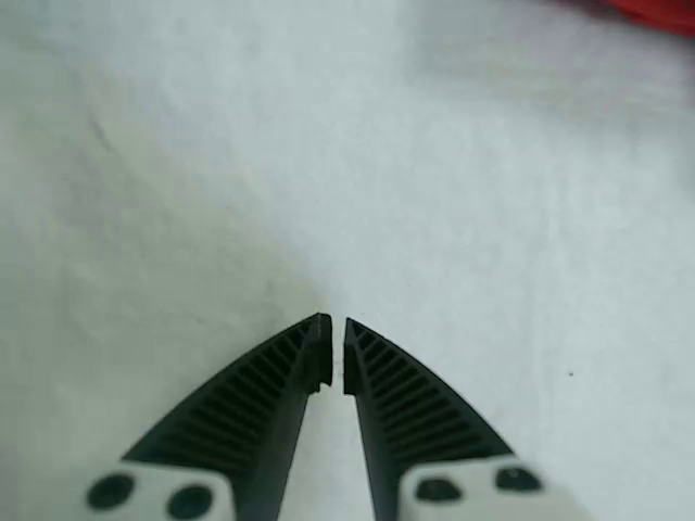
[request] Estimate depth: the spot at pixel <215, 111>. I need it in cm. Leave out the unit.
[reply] 13.7
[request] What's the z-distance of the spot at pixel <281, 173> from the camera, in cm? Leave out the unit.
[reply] 13.8
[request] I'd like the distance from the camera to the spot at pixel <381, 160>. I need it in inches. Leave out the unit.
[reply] 5.5
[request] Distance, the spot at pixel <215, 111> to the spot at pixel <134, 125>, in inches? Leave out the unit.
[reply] 0.9
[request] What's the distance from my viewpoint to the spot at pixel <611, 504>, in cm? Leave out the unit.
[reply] 14.8
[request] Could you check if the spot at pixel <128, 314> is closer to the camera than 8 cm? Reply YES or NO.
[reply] NO.
